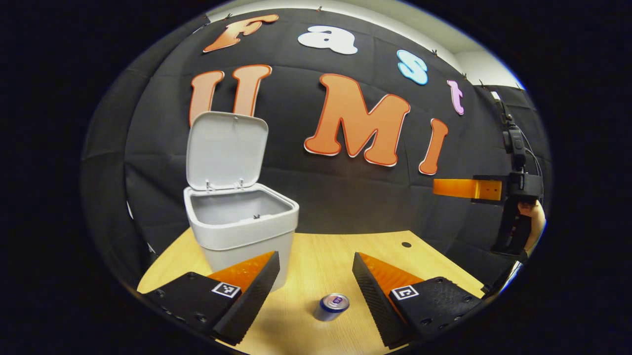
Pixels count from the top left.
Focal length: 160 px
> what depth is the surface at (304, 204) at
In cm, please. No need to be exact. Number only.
59
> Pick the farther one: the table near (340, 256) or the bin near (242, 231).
table
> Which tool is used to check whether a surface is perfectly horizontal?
A spirit level
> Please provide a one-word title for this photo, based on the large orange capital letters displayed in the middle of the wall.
UMI
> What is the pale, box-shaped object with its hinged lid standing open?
It is a bin with a flip-up lid.
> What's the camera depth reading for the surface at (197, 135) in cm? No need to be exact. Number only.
26
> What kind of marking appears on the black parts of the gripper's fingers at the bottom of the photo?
Each finger bears a square black-and-white marker resembling a printed code.
